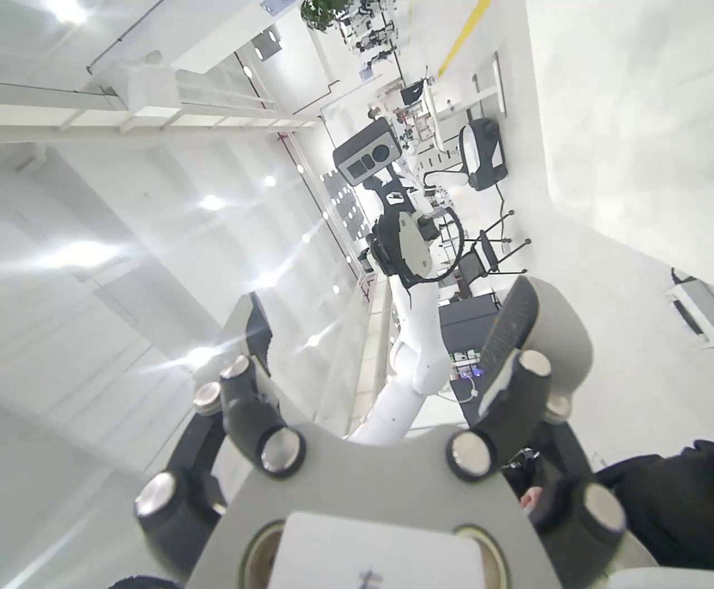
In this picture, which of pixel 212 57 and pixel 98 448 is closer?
pixel 98 448

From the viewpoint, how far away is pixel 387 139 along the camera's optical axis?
23.9 cm

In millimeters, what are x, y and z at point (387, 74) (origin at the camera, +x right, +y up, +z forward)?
(238, 5004, 6179)

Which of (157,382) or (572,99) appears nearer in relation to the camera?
(572,99)

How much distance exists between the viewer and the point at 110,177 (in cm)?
396.0

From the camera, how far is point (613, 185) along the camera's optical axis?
0.300 m

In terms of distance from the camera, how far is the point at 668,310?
115.3 cm

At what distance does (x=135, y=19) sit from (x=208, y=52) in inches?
38.63

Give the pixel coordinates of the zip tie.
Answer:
[461, 237]

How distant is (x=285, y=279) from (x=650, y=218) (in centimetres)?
643.3

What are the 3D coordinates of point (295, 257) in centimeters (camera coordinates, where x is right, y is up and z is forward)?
(-219.7, 47.7, 661.8)

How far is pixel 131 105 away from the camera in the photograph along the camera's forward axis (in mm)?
4134

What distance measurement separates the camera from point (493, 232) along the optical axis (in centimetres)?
350.0

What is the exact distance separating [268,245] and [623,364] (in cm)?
625.3

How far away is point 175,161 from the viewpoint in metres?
4.822

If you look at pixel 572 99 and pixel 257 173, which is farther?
pixel 257 173

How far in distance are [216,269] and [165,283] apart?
0.813 meters

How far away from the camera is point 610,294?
154.9cm
